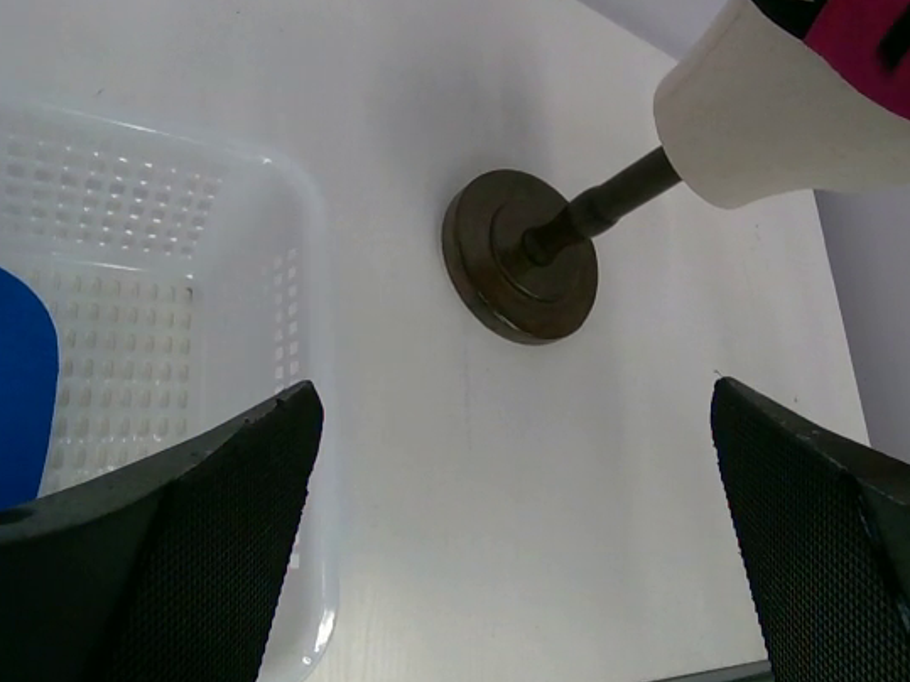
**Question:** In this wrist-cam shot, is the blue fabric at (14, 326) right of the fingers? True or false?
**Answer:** false

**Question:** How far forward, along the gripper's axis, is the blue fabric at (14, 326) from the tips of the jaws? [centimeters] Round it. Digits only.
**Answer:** 11

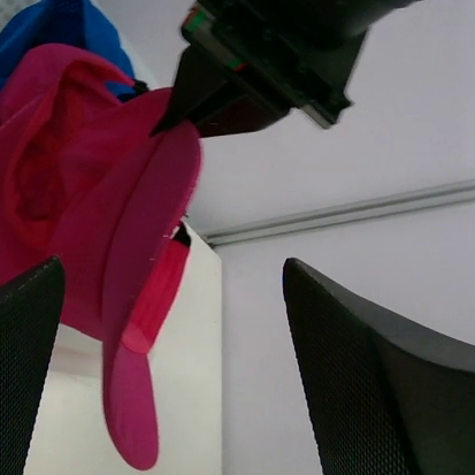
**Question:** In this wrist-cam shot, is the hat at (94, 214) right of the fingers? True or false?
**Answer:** false

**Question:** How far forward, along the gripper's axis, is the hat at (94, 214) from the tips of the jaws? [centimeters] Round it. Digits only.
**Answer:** 7

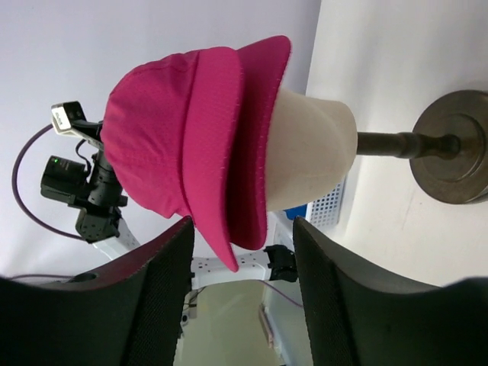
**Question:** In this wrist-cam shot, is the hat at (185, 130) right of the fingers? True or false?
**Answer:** false

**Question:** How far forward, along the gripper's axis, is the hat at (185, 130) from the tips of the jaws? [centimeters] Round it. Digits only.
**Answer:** 9

